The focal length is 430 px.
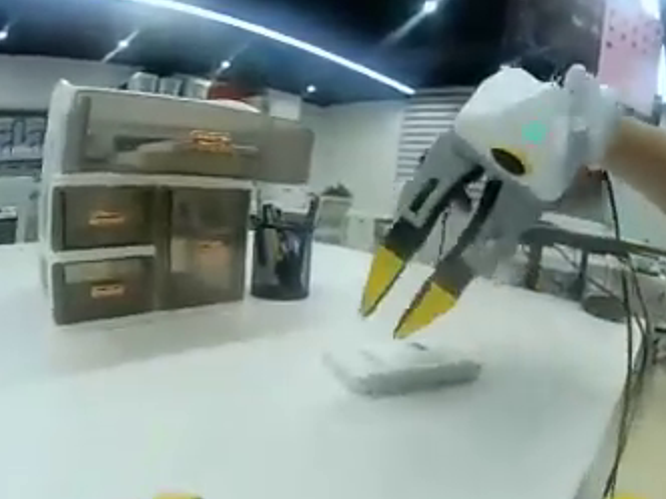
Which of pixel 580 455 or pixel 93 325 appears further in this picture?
pixel 93 325

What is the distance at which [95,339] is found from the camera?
1.121ft

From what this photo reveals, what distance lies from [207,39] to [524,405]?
4852mm

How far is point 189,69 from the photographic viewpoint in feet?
15.799

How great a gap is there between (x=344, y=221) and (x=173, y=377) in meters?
4.021

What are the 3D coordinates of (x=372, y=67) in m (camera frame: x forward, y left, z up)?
(4.551, -0.380, 2.106)

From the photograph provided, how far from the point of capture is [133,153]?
1.028ft

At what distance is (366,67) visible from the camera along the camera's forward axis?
458.0cm

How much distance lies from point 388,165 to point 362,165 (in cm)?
35.9

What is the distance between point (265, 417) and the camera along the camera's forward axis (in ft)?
0.816

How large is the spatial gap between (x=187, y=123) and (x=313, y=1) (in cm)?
366.9

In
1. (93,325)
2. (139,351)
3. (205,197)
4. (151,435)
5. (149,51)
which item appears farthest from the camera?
(149,51)

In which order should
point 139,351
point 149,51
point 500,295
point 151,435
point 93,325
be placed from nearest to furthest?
point 151,435 → point 139,351 → point 93,325 → point 500,295 → point 149,51

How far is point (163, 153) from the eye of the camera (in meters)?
0.325

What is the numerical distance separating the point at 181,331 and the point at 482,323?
0.366 m

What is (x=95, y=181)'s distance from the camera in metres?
0.353

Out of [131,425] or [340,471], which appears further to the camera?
[131,425]

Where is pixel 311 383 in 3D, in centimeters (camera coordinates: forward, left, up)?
(30.7, 1.7, -10.0)

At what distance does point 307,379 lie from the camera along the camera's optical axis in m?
0.312

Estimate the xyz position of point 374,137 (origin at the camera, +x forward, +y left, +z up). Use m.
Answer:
(5.197, -0.482, 1.416)

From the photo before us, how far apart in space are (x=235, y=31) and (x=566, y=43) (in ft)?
13.276

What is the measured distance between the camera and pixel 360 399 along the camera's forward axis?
0.284 metres
